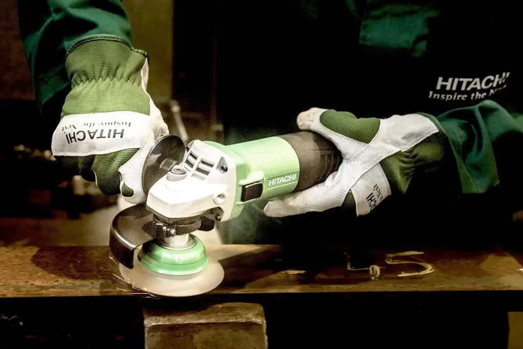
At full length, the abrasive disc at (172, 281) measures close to 0.118 m.
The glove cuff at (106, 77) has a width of 0.099 m.
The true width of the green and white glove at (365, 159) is 0.117 m.
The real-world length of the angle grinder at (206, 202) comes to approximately 0.267 m.
